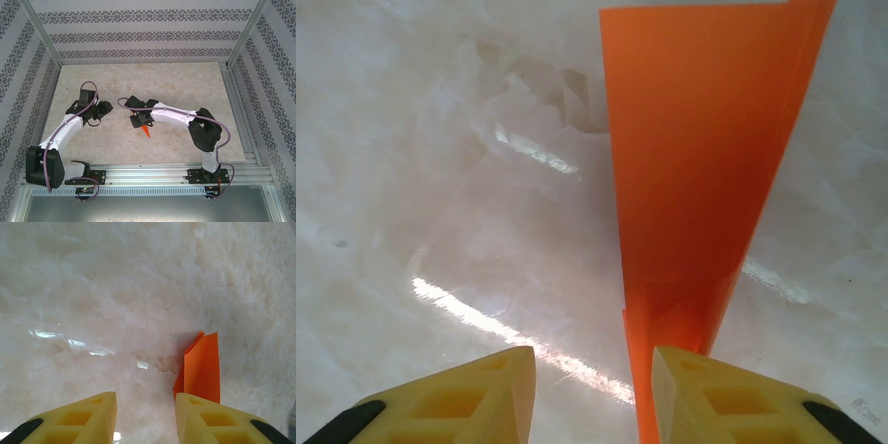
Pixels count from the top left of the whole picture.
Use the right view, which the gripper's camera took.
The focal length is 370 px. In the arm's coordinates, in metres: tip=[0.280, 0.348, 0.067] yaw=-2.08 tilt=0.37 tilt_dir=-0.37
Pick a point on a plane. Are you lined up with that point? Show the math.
Plane: at (703, 166)
Spot straight below the gripper: (601, 299)
Error right in the image ≈ 0.041 m
Error up in the image ≈ 0.054 m
Image right, in the arm's axes = (cos(yaw), sin(yaw)) = (cos(-2.08), sin(-2.08)) = (-0.487, -0.873)
Image up, in the arm's axes = (-sin(yaw), cos(yaw)) = (0.873, -0.487)
Move = error right × image right + error up × image up = 0.041 × (-0.487, -0.873) + 0.054 × (0.873, -0.487) = (0.027, -0.062) m
New position = tip + move = (0.280, 0.348) + (0.027, -0.062) = (0.307, 0.286) m
Distance to move = √(0.027² + (-0.062)²) = 0.068 m
Lined up (within 0.02 m)? 0.068 ≥ 0.02, so no
